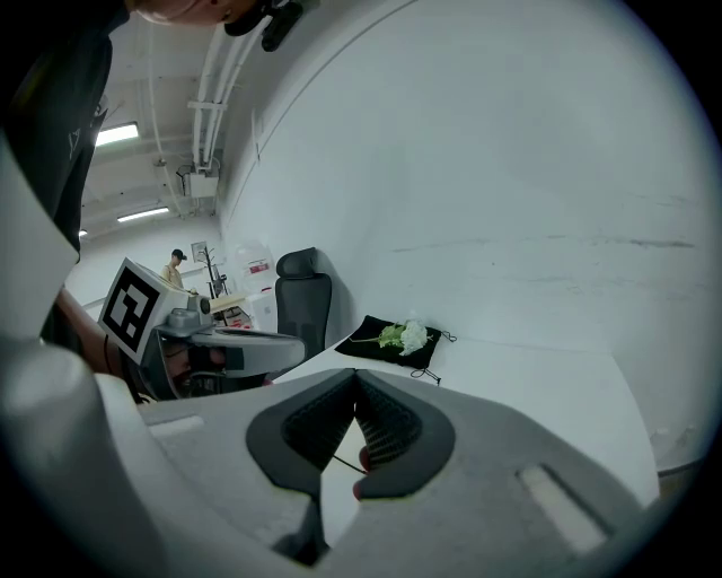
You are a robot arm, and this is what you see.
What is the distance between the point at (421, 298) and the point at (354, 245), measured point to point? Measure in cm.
about 36.0 cm

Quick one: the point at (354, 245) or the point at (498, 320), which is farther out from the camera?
the point at (354, 245)

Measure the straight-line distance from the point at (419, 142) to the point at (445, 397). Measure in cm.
about 64.6 cm

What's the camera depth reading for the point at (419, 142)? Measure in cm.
about 43.0 cm

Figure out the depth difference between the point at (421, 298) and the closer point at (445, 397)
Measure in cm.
about 51.4 cm

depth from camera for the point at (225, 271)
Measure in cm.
about 368.0 cm

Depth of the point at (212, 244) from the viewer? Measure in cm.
about 350.0 cm

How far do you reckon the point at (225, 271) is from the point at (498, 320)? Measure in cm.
about 499.1 cm

